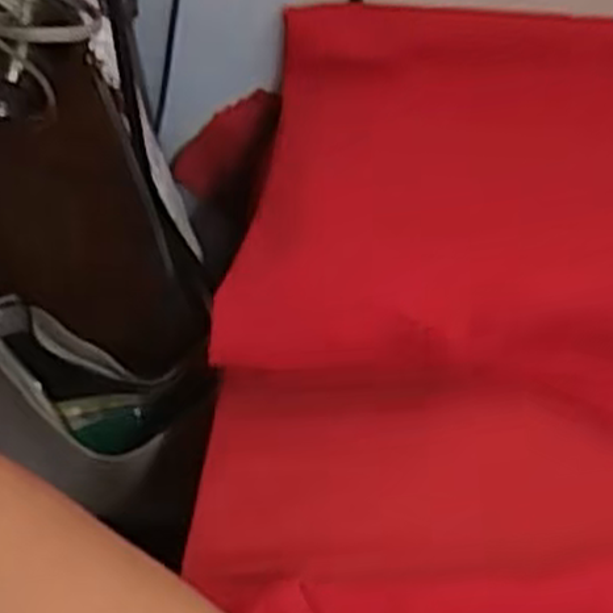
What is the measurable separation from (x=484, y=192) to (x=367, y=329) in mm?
116

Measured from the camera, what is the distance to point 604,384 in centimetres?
60.4

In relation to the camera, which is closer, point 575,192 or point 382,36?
point 575,192

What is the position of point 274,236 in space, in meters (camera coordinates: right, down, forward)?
(-0.019, -0.043, 0.623)

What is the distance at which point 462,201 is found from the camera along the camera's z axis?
0.617 metres

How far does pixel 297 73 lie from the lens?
0.710 metres

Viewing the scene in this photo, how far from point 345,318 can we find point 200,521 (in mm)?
151

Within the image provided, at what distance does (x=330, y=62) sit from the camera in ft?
2.328

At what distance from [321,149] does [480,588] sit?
0.306 metres

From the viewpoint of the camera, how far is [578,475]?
584 millimetres

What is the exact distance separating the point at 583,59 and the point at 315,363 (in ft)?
0.943

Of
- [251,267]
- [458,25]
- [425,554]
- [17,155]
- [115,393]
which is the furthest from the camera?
[115,393]

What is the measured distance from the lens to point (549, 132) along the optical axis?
0.649m

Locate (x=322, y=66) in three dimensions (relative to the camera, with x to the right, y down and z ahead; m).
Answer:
(0.014, -0.166, 0.708)

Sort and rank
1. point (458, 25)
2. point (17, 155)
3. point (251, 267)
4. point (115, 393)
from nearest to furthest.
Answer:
1. point (251, 267)
2. point (458, 25)
3. point (17, 155)
4. point (115, 393)

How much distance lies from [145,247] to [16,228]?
0.103 meters

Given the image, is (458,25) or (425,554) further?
(458,25)

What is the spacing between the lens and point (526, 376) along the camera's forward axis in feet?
1.990

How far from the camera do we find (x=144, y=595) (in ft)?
1.268

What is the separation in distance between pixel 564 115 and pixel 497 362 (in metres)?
0.179

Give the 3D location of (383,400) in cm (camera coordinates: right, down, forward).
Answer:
(4.9, 6.0, 61.3)

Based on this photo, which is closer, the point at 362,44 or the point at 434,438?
the point at 434,438

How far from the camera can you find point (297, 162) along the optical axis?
65.4cm
